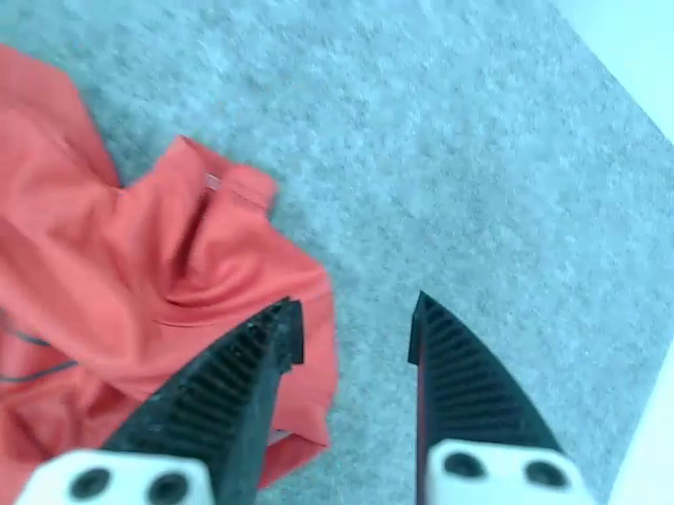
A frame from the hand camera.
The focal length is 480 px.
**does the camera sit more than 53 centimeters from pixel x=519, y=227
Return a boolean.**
false

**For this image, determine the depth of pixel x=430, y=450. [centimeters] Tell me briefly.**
Measured from the camera, pixel x=430, y=450 is 8.0 centimeters away.

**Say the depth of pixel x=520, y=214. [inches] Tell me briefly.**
In camera coordinates, pixel x=520, y=214 has a depth of 12.8 inches.

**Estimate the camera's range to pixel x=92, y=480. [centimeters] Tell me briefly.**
Pixel x=92, y=480 is at a depth of 7.4 centimeters.

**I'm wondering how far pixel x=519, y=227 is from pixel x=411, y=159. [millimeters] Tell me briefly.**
Measured in 3D, the distance from pixel x=411, y=159 to pixel x=519, y=227 is 99 millimeters.

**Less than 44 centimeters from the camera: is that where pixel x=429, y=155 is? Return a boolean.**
true

